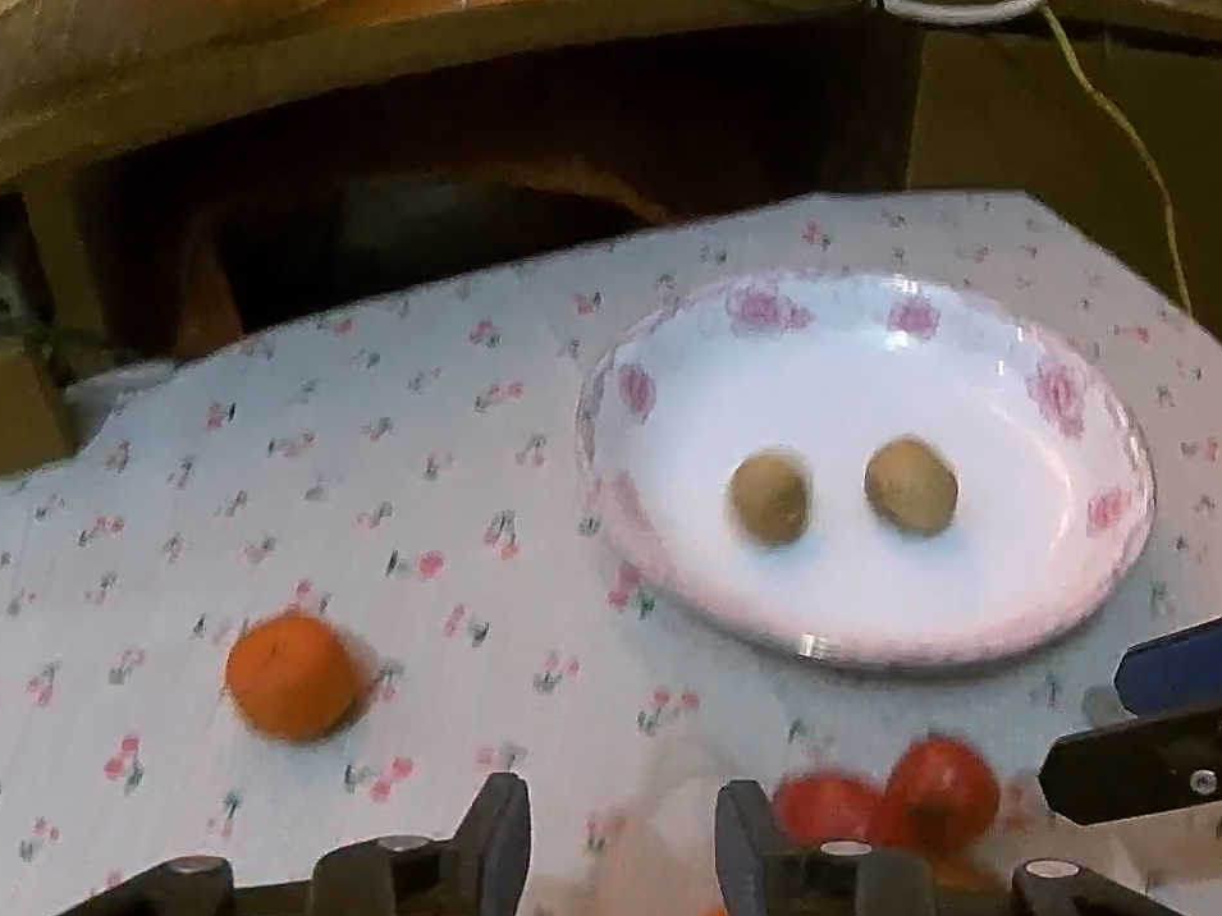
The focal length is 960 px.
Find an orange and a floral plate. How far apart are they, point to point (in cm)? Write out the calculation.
Orange: pixel (292, 674), depth ≈ 23.5 cm
Floral plate: pixel (824, 369), depth ≈ 33.7 cm
Gap across the image ≈ 18.8 cm
Depth gap = 33.7 - 23.5 = 10.2 cm
Straight-line distance = √(gap across the image² + depth gap²) = √(18.8² + 10.2²) = 21.4 cm
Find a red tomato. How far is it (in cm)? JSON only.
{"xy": [938, 807], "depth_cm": 20.6}
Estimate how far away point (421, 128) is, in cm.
42.5
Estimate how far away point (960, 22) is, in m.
0.367
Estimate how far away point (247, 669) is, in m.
0.234
